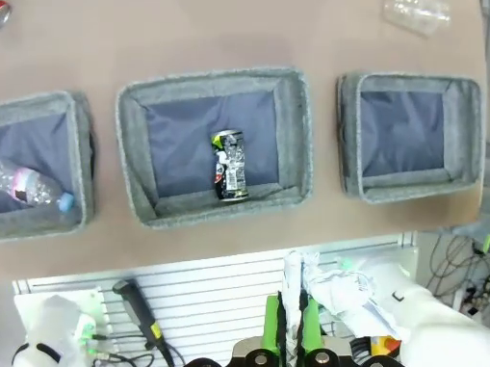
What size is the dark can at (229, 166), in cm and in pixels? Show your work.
Actual size ≈ 11.0 cm
Opposite edges: (226, 130), (232, 200)
Size in the image = √((232 - 226)² + (200 - 130)²) = 70 px
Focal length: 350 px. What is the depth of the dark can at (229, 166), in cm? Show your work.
Depth = focal length · actual size / size in the image = 350 · 11.0 / 70 = 55.0 cm
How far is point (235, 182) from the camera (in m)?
0.55
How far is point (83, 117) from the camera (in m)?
0.47
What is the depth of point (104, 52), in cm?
48.1
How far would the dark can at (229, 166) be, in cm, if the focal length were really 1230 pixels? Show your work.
Depth = focal length · actual size / size in the image = 1230 · 11.0 / 70 = 193.3 cm
